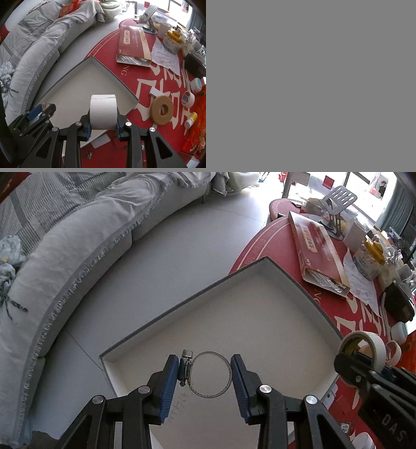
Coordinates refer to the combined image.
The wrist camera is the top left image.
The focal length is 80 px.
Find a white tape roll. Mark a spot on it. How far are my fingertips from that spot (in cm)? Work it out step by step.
Where the fingertips would meet: pixel (104, 110), depth ≈ 12.9 cm
White tape roll: pixel (103, 111), depth ≈ 8.6 cm
Forward = object depth − fingertip depth = 8.6 − 12.9 = -4.3 cm
Right of the fingertips ≈ -0.2 cm
Down from the fingertips ≈ -1.1 cm
Straight-line distance = √(forward² + right² + down²) = √((-4.3)² + (-0.2)² + (-1.1)²) = 4.4 cm
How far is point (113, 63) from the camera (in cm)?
26.4
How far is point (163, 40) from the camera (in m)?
0.250
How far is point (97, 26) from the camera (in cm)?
120.1
